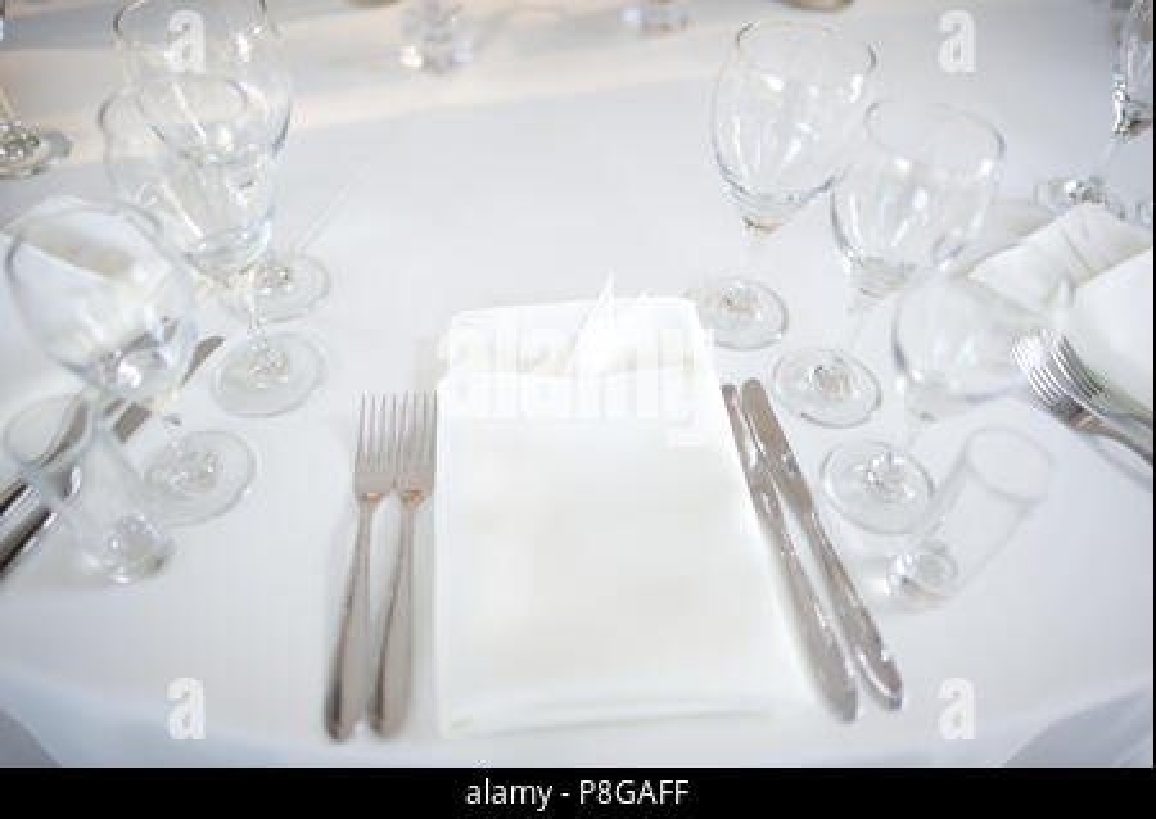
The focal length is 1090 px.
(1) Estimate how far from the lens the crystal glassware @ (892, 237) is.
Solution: 60.6 cm
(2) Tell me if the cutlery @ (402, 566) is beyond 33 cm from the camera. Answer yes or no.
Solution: Yes
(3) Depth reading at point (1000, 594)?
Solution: 53.9 cm
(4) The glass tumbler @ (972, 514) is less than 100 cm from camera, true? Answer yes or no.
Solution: Yes
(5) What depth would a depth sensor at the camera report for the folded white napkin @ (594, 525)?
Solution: 55.3 cm
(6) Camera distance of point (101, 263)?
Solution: 54.5 cm
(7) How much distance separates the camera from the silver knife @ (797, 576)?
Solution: 54.4 cm
